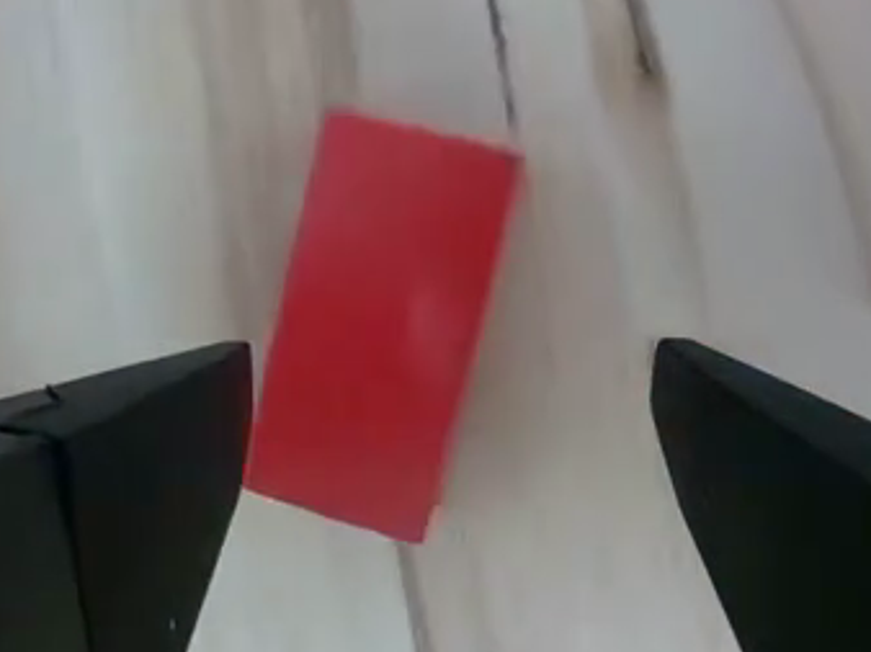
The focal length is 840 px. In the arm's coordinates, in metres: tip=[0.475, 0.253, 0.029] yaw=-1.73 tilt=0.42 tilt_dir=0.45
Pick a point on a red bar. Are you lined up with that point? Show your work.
Red bar: at (385, 362)
Going straight down, the gripper lands at: (465, 365)
Gap right in the image ≈ -0.012 m
Gap up in the image ≈ 0.000 m
Image right, in the arm's axes = (cos(yaw), sin(yaw)) = (cos(-1.73), sin(-1.73)) = (-0.159, -0.987)
Image up, in the arm's axes = (-sin(yaw), cos(yaw)) = (0.987, -0.159)
Move = gap right × image right + gap up × image up = -0.012 × (-0.159, -0.987) + 0.000 × (0.987, -0.159) = (0.002, 0.012) m
New position = tip + move = (0.475, 0.253) + (0.002, 0.012) = (0.477, 0.265) m
Length of the move = √(0.002² + 0.012²) = 0.012 m
Lined up (within 0.02 m)? 0.012 < 0.02, so yes
